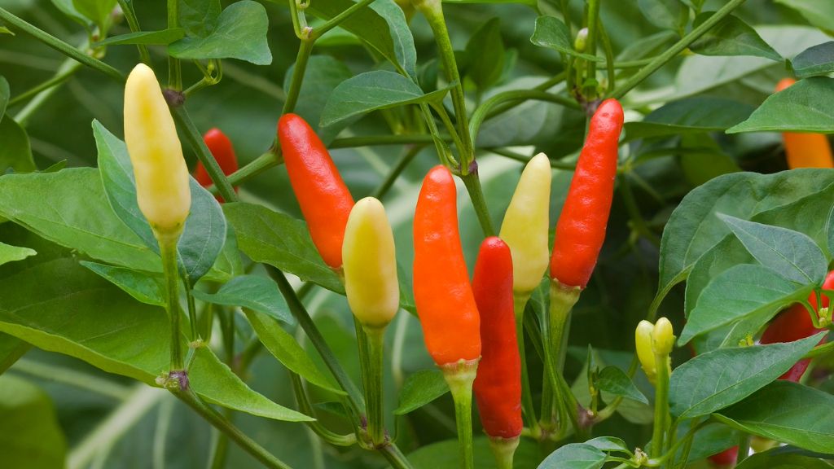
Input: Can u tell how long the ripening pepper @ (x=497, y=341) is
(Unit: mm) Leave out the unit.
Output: 43
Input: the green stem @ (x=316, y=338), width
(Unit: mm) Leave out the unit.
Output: 3
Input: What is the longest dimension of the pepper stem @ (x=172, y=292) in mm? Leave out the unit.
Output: 27
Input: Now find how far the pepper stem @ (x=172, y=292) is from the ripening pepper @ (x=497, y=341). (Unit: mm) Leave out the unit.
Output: 70
